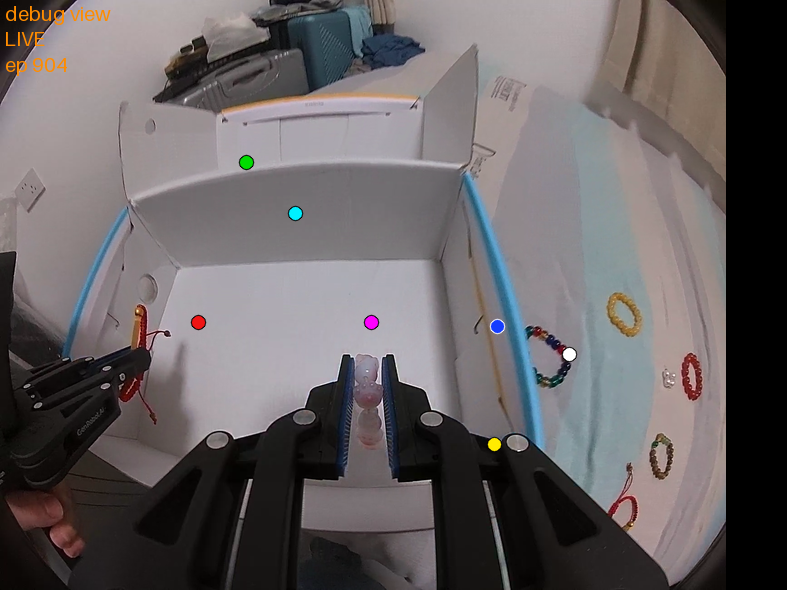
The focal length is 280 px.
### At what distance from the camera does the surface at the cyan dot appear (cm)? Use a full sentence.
From the viewpoint of this photo, the surface at the cyan dot is 24.4 cm away.

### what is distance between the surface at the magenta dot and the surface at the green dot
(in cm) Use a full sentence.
In the real scene, the surface at the magenta dot and the surface at the green dot are separated by 34.9 cm, point to point.

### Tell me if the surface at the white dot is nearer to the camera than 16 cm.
nope

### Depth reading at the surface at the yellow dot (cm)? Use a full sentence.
From the viewpoint of this photo, the surface at the yellow dot is 6.8 cm away.

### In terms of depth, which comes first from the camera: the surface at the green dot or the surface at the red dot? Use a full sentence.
Comparing the surface at the green dot and the surface at the red dot, the smaller distance from the camera belongs to the surface at the red dot.

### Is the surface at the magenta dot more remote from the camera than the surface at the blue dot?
yep

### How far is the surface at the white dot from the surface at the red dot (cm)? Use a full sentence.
The estimated distance from the surface at the red dot to the surface at the white dot is 39.7 cm.

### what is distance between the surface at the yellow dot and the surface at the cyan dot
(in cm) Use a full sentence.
As the crow flies, the surface at the yellow dot to the surface at the cyan dot is 23.8 cm.

